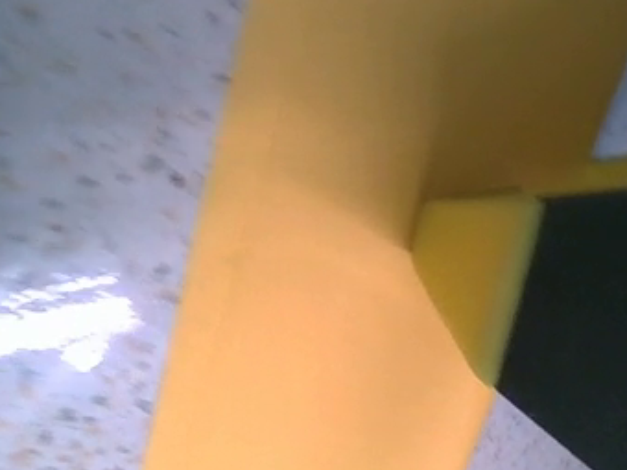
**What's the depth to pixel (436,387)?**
20.6cm

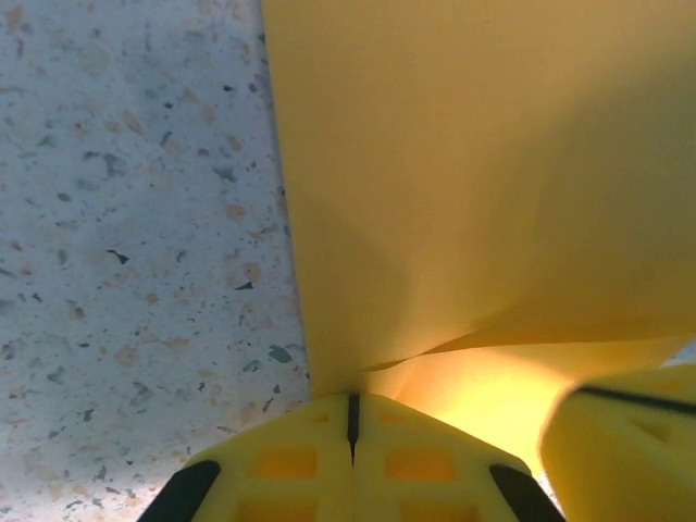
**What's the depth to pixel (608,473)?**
6.4cm

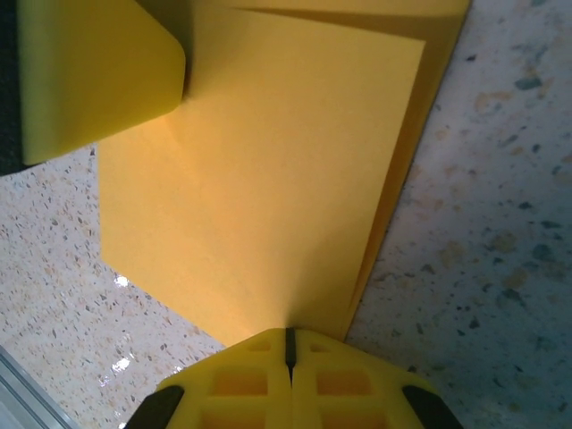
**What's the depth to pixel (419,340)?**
7.5cm

